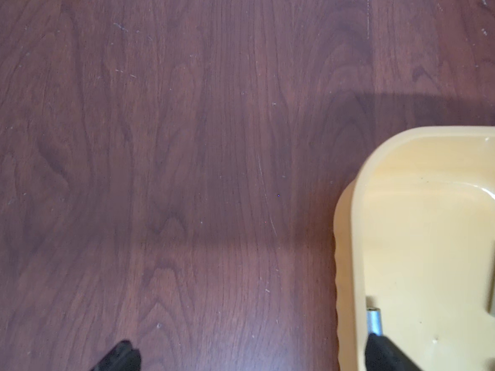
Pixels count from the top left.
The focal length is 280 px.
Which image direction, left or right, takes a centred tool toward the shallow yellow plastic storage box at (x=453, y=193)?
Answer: right
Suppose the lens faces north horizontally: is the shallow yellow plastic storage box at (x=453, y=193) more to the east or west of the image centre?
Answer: east
